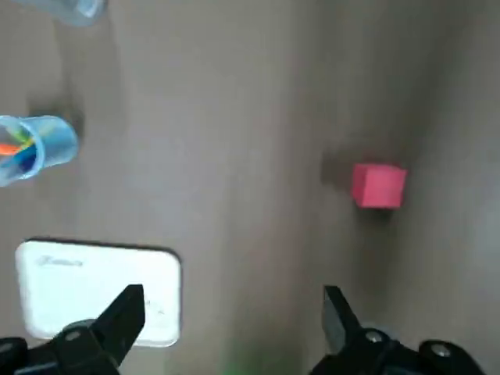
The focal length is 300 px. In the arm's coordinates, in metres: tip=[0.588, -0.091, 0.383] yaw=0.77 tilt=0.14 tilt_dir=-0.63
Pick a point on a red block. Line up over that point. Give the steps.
Red block: at (377, 183)
Going straight down, the gripper lands at: (245, 164)
Error right in the picture ≈ 0.208 m
Error up in the picture ≈ -0.021 m
Picture right, in the arm's axes = (cos(yaw), sin(yaw)) = (cos(0.77), sin(0.77)) = (0.718, 0.696)
Picture up, in the arm's axes = (-sin(yaw), cos(yaw)) = (-0.696, 0.718)
Move = error right × picture right + error up × picture up = 0.208 × (0.718, 0.696) + (-0.021) × (-0.696, 0.718) = (0.164, 0.130) m
Target = tip + move = (0.588, -0.091) + (0.164, 0.130) = (0.752, 0.039) m
Length of the move = √(0.164² + 0.130²) = 0.209 m
Lined up already (within 0.02 m)? 0.209 ≥ 0.02, so no
